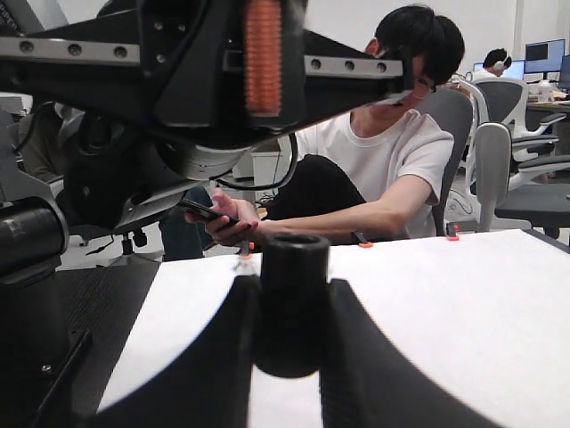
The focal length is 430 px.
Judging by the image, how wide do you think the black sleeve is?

0.6 inches

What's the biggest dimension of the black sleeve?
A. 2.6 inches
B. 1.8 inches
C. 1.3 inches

C. 1.3 inches

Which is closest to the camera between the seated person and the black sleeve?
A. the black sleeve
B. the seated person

A. the black sleeve

